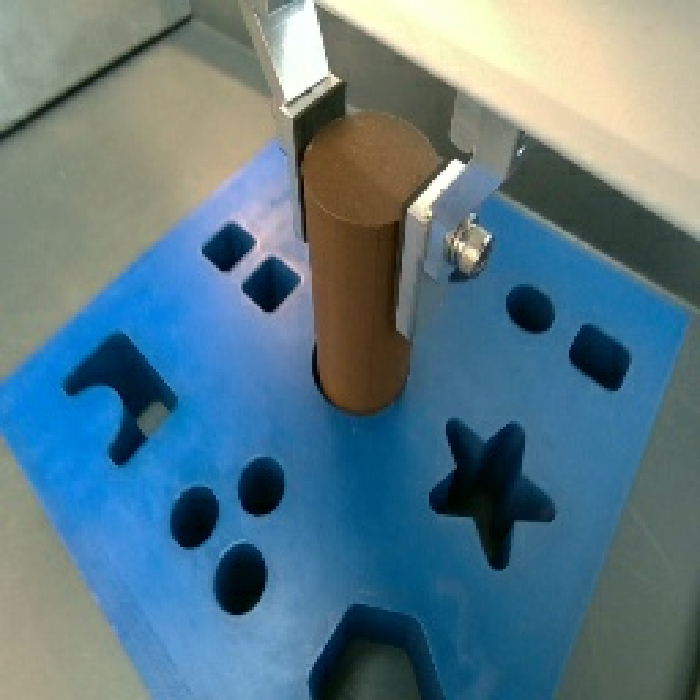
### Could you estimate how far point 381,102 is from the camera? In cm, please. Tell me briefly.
Point 381,102 is at a depth of 35.0 cm.

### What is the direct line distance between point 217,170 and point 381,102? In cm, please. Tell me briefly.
The actual distance between point 217,170 and point 381,102 is close to 14.0 cm.

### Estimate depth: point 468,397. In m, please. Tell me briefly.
Along the camera's viewing axis, point 468,397 is 0.181 m out.

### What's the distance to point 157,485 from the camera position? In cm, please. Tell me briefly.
The distance from the camera to point 157,485 is 16.8 cm.

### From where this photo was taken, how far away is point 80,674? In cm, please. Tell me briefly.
Point 80,674 sits 18.5 cm from the camera.

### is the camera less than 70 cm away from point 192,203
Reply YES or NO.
YES

